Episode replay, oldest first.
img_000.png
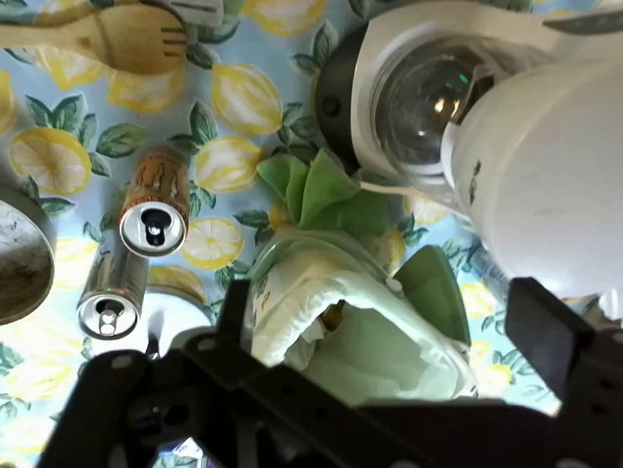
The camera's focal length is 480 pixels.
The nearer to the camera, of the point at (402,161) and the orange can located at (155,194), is the orange can located at (155,194).
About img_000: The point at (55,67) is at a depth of 459 mm.
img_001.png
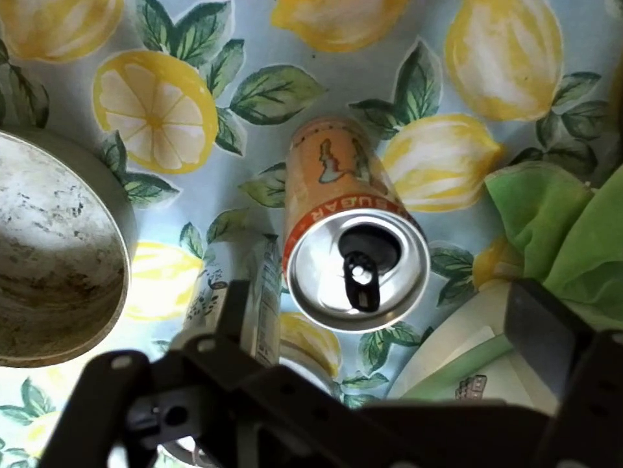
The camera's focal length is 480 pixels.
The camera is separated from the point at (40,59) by 284 mm.
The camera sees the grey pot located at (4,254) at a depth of 342 mm.
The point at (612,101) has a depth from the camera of 307 mm.
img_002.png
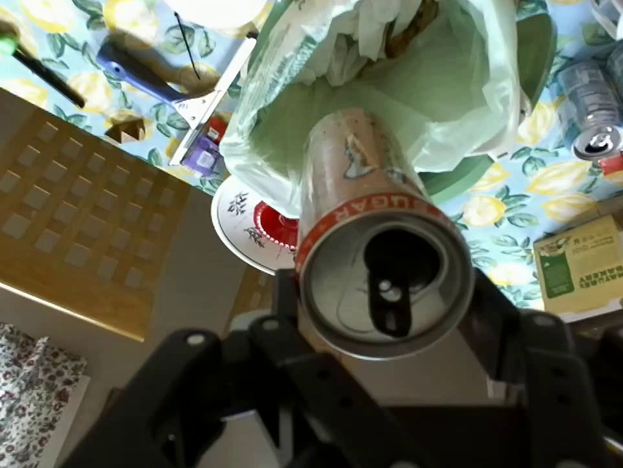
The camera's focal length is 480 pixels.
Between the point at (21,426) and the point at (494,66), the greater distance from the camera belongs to the point at (21,426).
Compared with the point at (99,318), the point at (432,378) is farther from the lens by 1301 mm.
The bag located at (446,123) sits 431 mm from the camera.
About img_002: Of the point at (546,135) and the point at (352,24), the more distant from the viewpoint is the point at (546,135).
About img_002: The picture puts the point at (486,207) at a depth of 829 mm.
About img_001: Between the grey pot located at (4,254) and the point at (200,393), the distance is 307 mm.
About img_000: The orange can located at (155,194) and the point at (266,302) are 168 mm apart.
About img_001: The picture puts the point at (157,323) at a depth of 374 mm.
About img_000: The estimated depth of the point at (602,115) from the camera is 264 mm.
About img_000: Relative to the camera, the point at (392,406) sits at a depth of 97 mm.
